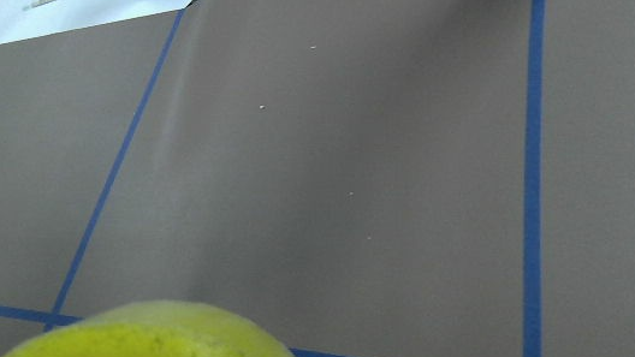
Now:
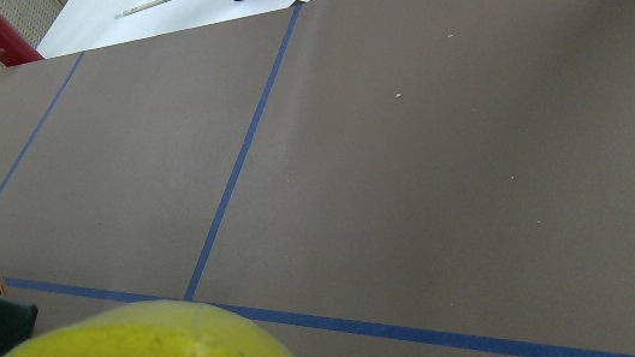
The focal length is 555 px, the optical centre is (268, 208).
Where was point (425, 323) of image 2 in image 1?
hidden
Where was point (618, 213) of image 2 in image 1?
[436, 229]
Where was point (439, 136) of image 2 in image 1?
[293, 149]
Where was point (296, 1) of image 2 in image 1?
[194, 0]
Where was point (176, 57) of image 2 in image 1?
[65, 58]
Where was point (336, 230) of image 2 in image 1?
[194, 242]
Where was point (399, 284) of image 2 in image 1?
[244, 297]
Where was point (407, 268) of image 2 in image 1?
[252, 282]
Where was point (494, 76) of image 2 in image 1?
[347, 90]
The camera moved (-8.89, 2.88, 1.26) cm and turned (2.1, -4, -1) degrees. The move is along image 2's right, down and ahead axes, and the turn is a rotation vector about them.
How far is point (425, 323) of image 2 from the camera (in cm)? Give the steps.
Match in image 1: hidden, so can't triangulate
Depth by eye ≈ 39.4 cm
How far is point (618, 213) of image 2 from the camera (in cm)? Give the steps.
Match in image 1: (436, 229)
Lens distortion: small
With the camera's turn undone = (436, 229) rotated by (-2.1, 4, 1) degrees = (479, 254)
Shift in x = 479 − 618 = -139 px
Pixels from centre = 479 − 268 = 211 px
Depth = (focal length × move right − pixels from centre × move ahead) / shift = (555 × (-8.89) − 211 × 1.26) / (-139) = (-4933.95 − 265.86) / (-139) = -5199.81 / (-139) = 37.4 cm
